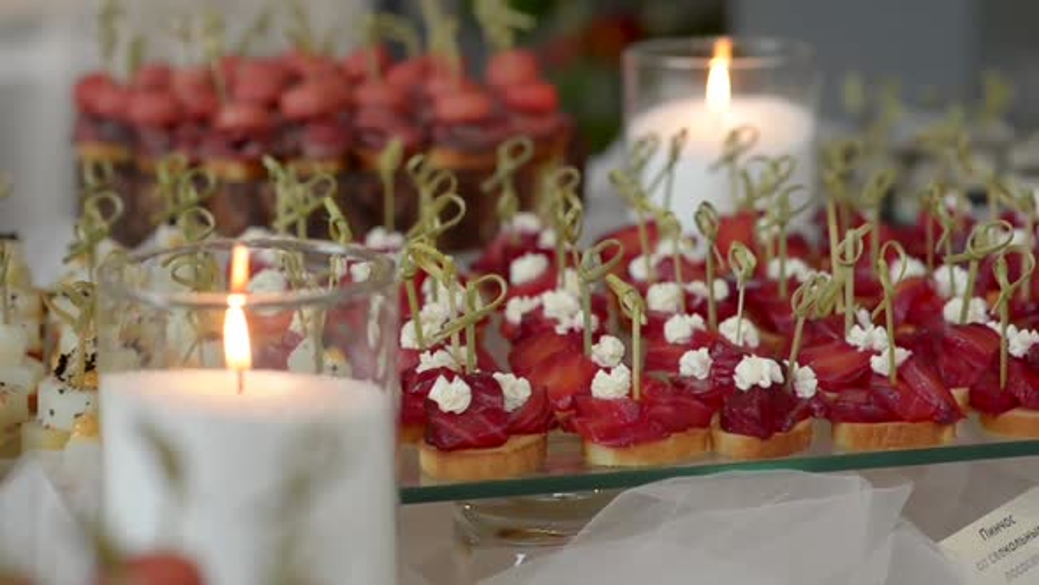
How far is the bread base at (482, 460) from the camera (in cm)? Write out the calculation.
Edge pixels: (418, 462), (546, 455)
True size ≈ 3.9 cm
Size in pixels = √((546 - 418)² + (462 - 455)²) = 128 px
Focal length ≈ 3180 px
Depth = focal length · true size / size in pixels = 3180 · 3.9 / 128 = 96.9 cm
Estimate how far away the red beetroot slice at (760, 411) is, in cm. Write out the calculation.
Edge pixels: (719, 415), (812, 409)
True size ≈ 2.9 cm
Size in pixels = √((812 - 719)² + (415 - 409)²) = 93 px
Depth = focal length · true size / size in pixels = 3180 · 2.9 / 93 = 99.2 cm
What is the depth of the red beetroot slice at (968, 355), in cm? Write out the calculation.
Edge pixels: (967, 324), (967, 387)
True size ≈ 2.0 cm
Size in pixels = 387 - 324 = 63 px
Depth = focal length · true size / size in pixels = 3180 · 2.0 / 63 = 101.0 cm
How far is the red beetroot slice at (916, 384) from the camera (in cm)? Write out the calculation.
Edge pixels: (870, 357), (963, 415)
True size ≈ 3.4 cm
Size in pixels = √((963 - 870)² + (415 - 357)²) = 110 px
Depth = focal length · true size / size in pixels = 3180 · 3.4 / 110 = 98.3 cm
